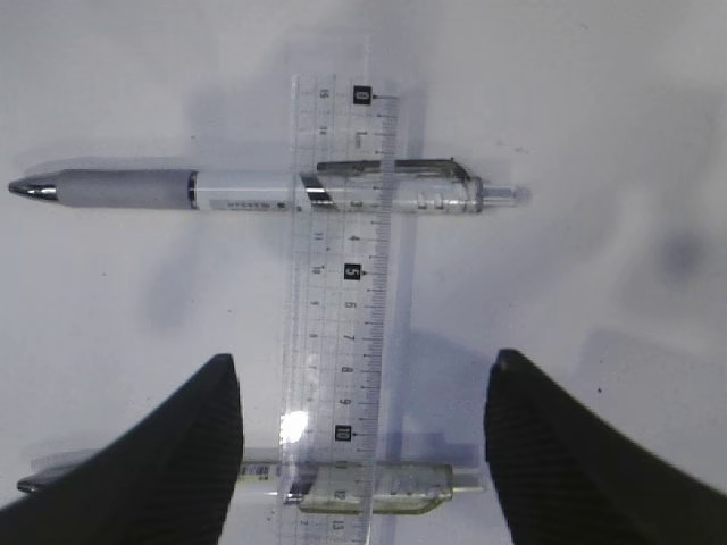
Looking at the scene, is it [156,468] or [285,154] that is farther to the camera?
[285,154]

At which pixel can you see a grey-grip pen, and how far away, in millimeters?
(249,189), 163 millimeters

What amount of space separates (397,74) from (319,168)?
0.120 feet

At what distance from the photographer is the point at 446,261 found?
0.174 meters

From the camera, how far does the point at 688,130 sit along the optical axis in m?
0.168

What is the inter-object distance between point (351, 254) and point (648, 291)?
0.093 metres

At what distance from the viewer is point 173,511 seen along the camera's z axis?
80mm

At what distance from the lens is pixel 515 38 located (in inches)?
6.50

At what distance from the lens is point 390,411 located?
18.2cm

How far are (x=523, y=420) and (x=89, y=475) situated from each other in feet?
0.222

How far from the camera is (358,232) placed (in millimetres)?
166

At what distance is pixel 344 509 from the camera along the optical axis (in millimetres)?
176

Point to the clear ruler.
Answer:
(340,307)

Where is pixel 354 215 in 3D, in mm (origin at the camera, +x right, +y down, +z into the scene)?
(-3, -11, 166)

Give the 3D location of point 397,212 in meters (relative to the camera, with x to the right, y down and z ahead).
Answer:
(0.010, -0.012, 0.170)

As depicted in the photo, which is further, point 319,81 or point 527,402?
point 319,81

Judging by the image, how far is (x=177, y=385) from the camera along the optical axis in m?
0.181

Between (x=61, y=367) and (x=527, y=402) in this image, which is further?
(x=61, y=367)

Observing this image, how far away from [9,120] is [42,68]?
0.019 meters
